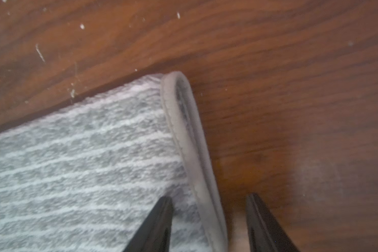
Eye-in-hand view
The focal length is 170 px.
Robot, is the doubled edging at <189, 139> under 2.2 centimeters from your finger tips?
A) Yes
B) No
B) No
